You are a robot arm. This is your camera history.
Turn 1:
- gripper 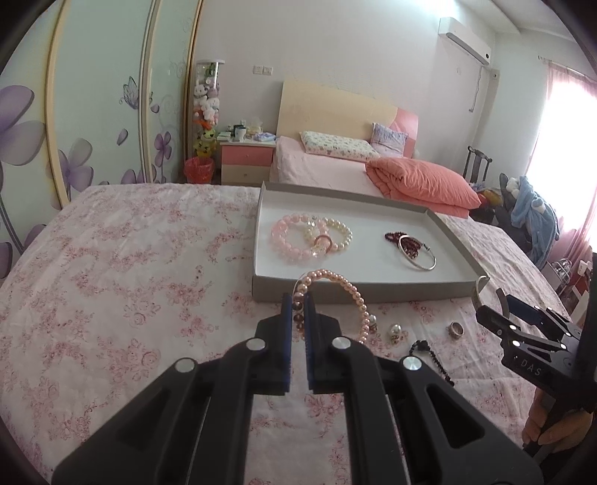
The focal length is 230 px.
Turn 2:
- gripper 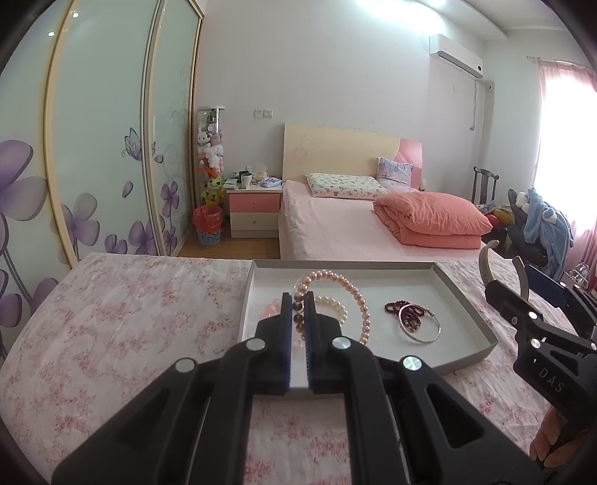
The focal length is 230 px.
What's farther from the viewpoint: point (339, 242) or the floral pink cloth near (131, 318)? Point (339, 242)
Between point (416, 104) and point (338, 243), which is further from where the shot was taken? Point (416, 104)
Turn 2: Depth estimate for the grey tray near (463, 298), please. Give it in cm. 28.3 cm
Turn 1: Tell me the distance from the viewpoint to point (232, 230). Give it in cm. 29.4 cm
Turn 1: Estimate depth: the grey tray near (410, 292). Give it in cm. 22.3 cm
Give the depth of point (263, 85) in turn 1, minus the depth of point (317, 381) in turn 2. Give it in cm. 164.4 cm
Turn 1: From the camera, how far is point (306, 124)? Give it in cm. 192.6 cm
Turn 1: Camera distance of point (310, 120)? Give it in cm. 190.2 cm
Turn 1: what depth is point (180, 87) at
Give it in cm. 142.4 cm
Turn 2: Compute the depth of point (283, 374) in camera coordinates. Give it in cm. 6.4 cm
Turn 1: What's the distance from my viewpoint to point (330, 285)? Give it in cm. 20.2 cm
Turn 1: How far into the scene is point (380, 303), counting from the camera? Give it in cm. 23.3 cm
